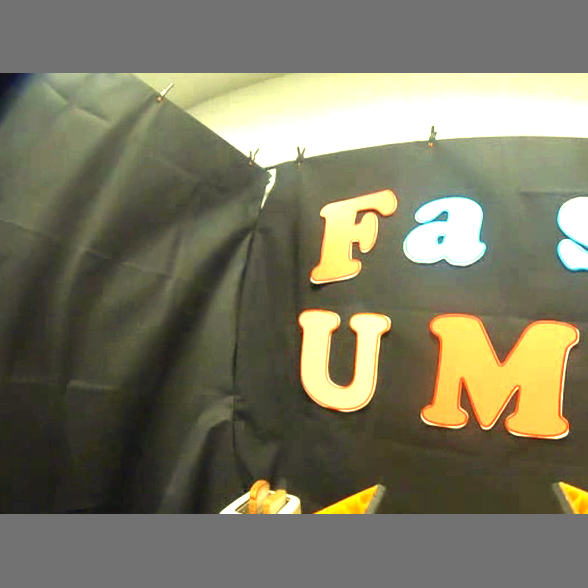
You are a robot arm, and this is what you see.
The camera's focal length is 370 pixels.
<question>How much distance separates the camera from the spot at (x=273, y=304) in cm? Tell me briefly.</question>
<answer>I'd estimate 122.4 cm.</answer>
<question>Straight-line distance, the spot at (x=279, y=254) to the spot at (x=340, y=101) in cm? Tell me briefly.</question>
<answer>They're about 83.3 cm apart.</answer>
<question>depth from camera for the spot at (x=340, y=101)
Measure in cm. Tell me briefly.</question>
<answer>The depth is 144.0 cm.</answer>
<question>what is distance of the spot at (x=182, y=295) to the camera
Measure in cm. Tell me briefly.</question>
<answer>116.7 cm.</answer>
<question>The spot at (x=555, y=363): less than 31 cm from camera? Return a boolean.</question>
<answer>false</answer>
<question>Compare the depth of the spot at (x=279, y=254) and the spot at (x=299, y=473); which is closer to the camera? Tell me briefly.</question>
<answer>The spot at (x=299, y=473), by the look of it.</answer>
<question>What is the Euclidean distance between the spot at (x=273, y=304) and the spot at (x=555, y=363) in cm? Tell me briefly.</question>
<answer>Close to 86.7 cm.</answer>
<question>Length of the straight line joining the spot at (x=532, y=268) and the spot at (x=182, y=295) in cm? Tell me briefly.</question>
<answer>Close to 101.3 cm.</answer>
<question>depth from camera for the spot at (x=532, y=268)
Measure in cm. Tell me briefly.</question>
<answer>Looks like 72.9 cm.</answer>
